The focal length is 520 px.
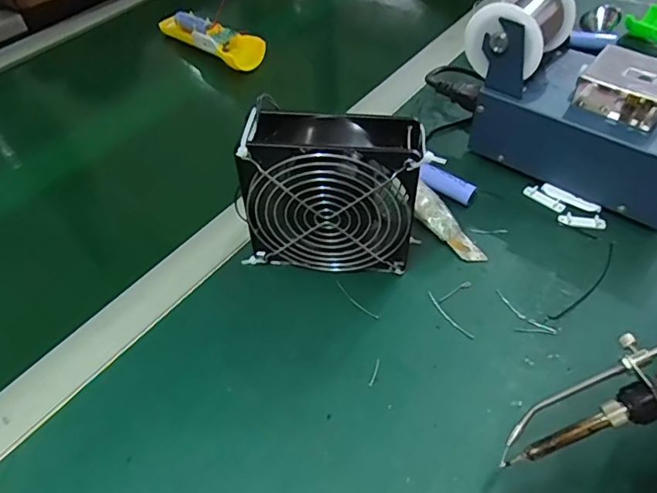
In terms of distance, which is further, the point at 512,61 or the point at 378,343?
the point at 512,61

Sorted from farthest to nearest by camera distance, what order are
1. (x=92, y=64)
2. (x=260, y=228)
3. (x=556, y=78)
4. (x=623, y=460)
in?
(x=92, y=64), (x=556, y=78), (x=260, y=228), (x=623, y=460)

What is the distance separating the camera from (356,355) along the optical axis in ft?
1.201

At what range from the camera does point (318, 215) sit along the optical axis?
368 millimetres

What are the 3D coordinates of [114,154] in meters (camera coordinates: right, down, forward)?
(-0.623, -0.266, 1.513)

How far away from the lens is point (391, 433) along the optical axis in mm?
331

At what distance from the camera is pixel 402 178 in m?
0.338

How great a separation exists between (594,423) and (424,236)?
0.204m

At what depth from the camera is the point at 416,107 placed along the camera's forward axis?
0.554 m

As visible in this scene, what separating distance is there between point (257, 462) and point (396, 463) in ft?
0.286

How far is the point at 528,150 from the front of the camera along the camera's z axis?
1.494 feet

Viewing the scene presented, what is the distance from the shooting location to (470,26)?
1.408 ft

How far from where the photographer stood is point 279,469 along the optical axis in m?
0.323

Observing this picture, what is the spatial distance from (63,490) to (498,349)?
0.292 meters

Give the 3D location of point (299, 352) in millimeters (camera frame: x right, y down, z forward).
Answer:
(-20, 75, 367)

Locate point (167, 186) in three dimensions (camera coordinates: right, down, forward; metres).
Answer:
(-0.499, -0.186, 1.614)

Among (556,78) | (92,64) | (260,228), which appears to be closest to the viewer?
(260,228)

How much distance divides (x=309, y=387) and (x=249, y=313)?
0.249 feet

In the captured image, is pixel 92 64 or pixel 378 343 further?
pixel 92 64

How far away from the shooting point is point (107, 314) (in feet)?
1.268

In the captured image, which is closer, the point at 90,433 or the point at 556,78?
the point at 90,433

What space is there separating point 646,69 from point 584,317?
0.671ft

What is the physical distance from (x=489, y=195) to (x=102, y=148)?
1.326 metres
